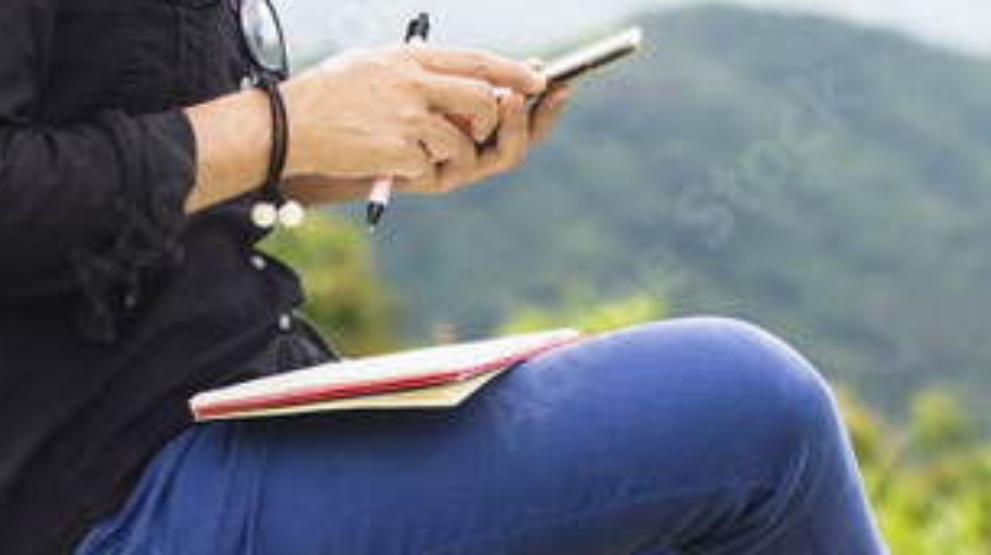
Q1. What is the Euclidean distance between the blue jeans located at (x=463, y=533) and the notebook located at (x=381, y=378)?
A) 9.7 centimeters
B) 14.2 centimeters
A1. A

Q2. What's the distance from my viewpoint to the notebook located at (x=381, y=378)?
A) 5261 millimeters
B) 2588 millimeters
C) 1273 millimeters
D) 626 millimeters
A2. C

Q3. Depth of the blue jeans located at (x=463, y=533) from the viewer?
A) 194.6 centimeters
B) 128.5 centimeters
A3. B

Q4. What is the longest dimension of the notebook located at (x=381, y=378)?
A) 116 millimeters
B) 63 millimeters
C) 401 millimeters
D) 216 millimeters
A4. D

